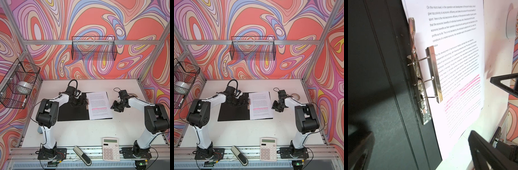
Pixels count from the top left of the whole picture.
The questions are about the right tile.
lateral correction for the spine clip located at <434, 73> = right 2.0 centimetres
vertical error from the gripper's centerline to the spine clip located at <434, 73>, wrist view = up 4.5 centimetres
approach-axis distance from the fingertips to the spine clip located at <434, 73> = 4.9 centimetres
